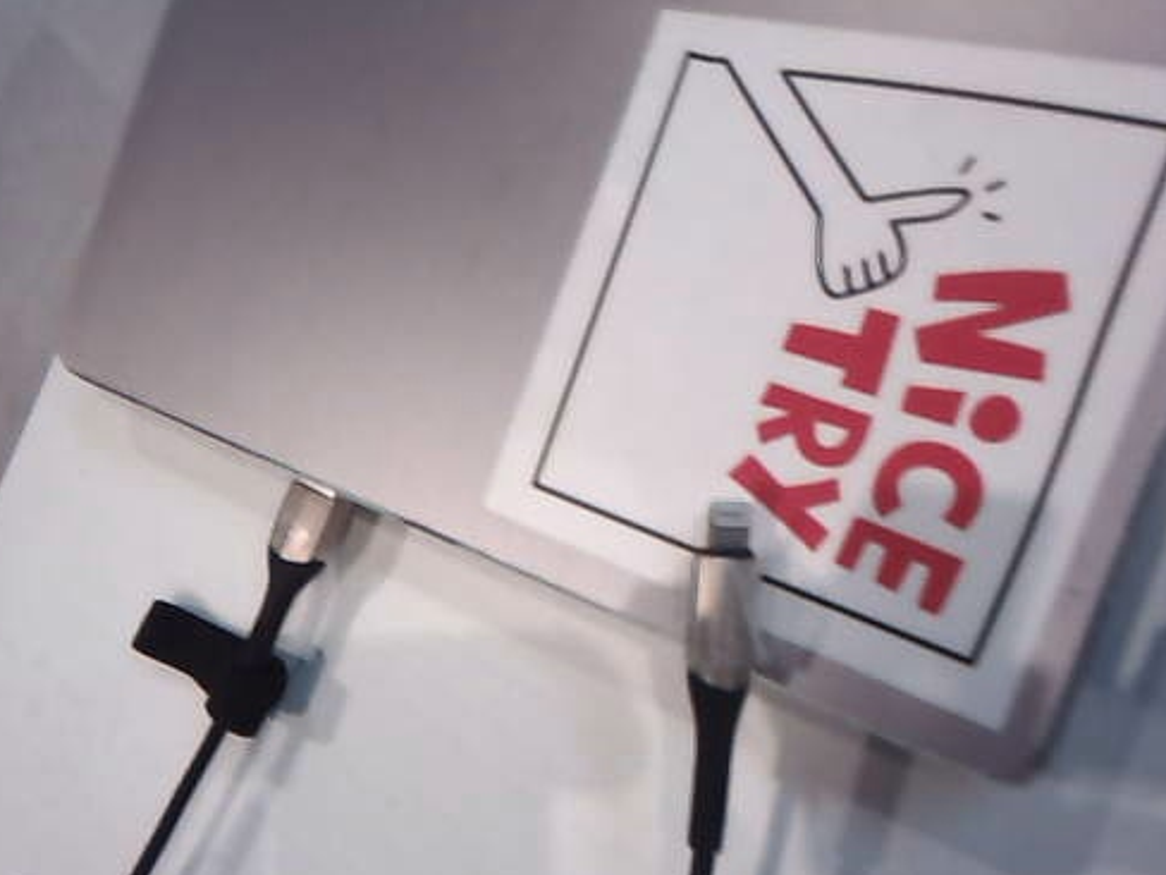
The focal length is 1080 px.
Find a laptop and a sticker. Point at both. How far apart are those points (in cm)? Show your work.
Laptop: pixel (562, 242), depth ≈ 19.0 cm
Sticker: pixel (863, 304), depth ≈ 16.1 cm
Gap across the image ≈ 4.8 cm
Depth gap = 19.0 - 16.1 = 2.9 cm
Total distance = sqrt(gap across the image^2 + depth gap^2) = sqrt(4.8^2 + 2.9^2) = 5.6 cm
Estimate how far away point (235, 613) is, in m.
0.24
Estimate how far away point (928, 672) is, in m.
0.15
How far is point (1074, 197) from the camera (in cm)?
14.9
